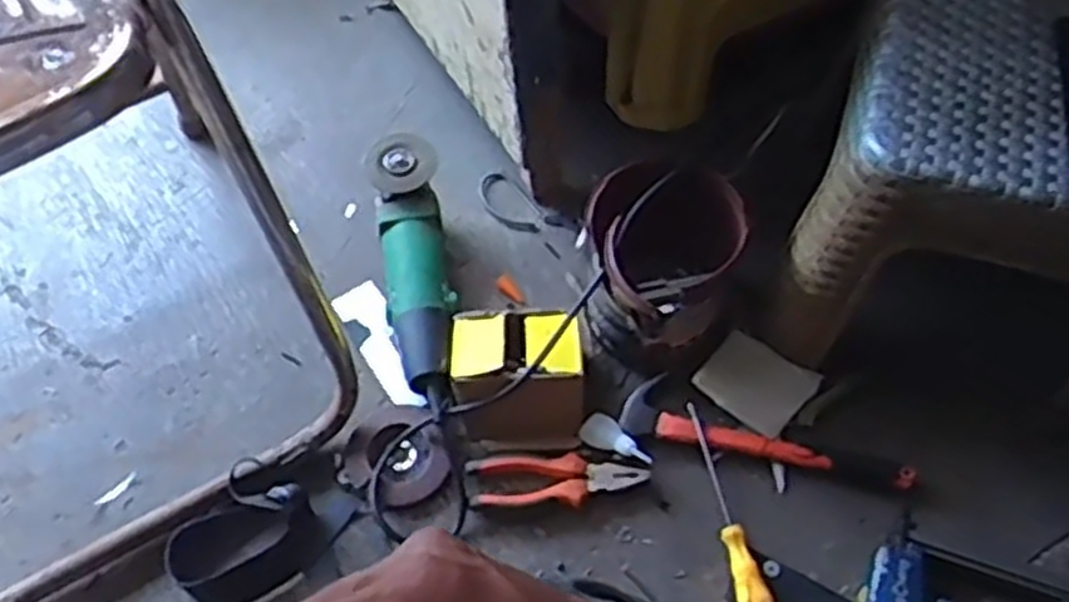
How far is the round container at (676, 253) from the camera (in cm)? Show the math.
Edge pixels: (664, 161), (664, 344)
Real size parallel to the image plane ≈ 17.1 cm
Size in pixels = 344 - 161 = 183 px
Focal length ≈ 930 px
Depth = focal length · real size / size in pixels = 930 · 17.1 / 183 = 86.9 cm
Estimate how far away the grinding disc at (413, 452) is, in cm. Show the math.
Edge pixels: (339, 466), (450, 466)
Real size parallel to the image plane ≈ 10.1 cm
Size in pixels = 450 - 339 = 111 px
Depth = focal length · real size / size in pixels = 930 · 10.1 / 111 = 84.6 cm
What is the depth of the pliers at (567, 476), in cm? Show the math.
Edge pixels: (469, 473), (651, 473)
Real size parallel to the image plane ≈ 16.3 cm
Size in pixels = 651 - 469 = 182 px
Depth = focal length · real size / size in pixels = 930 · 16.3 / 182 = 83.3 cm
